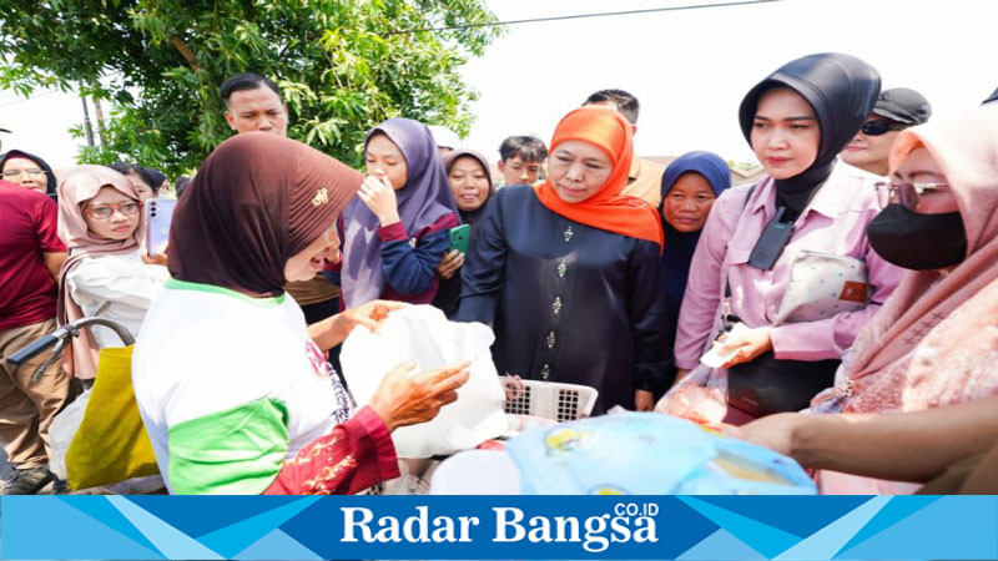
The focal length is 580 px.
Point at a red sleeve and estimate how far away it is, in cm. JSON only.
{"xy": [341, 460], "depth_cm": 83.7}
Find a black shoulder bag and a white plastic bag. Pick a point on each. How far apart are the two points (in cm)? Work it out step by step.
Black shoulder bag: at (770, 370), depth ≈ 114.5 cm
White plastic bag: at (428, 355), depth ≈ 114.5 cm
Gap across the image ≈ 68.1 cm
Depth gap = 114.5 − 114.5 = 0.0 cm
Straight-line distance = √(gap across the image² + depth gap²) = √(68.1² + 0.0²) = 68.1 cm
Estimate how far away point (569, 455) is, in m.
0.660
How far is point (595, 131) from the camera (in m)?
1.386
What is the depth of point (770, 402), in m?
1.149
